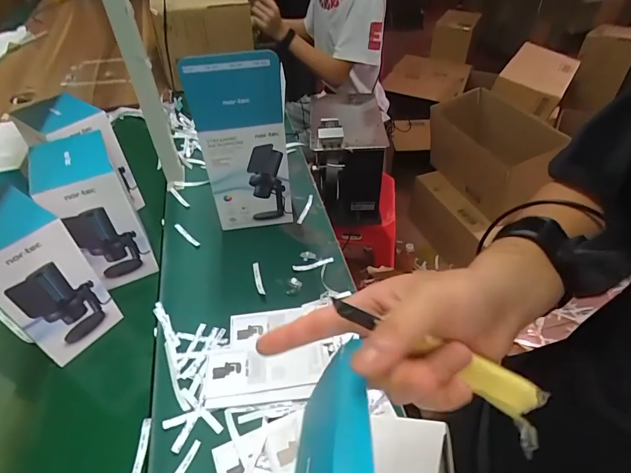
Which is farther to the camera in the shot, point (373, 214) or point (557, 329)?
point (373, 214)

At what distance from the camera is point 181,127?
3.660ft

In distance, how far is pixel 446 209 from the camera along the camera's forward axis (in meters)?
1.71

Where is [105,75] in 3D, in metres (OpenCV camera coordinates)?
(-0.731, -0.561, 1.345)

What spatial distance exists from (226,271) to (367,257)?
1.10 metres

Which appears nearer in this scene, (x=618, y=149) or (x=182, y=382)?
(x=618, y=149)

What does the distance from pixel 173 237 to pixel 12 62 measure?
4.013 feet

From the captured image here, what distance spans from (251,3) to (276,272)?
84.4 centimetres

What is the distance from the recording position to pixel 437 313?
0.21m

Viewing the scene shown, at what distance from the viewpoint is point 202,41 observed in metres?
1.15

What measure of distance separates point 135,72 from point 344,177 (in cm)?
59.3

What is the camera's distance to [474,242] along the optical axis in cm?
176.5

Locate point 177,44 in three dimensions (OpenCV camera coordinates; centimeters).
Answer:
(-40.3, -56.0, 112.7)

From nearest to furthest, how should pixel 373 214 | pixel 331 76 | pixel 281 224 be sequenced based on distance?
pixel 281 224, pixel 373 214, pixel 331 76

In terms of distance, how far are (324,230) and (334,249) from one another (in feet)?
0.19

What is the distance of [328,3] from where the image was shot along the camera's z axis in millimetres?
1245

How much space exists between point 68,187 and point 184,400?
35.4 centimetres

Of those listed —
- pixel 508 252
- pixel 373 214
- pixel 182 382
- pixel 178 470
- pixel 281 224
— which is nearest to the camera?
pixel 508 252

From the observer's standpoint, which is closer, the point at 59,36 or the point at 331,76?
the point at 331,76

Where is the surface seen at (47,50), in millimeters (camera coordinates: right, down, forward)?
(-1027, -716, 1483)

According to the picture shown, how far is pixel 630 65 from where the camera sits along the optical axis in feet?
7.15

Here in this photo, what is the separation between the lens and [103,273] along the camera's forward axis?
0.69 m

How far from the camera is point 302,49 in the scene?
3.997 ft
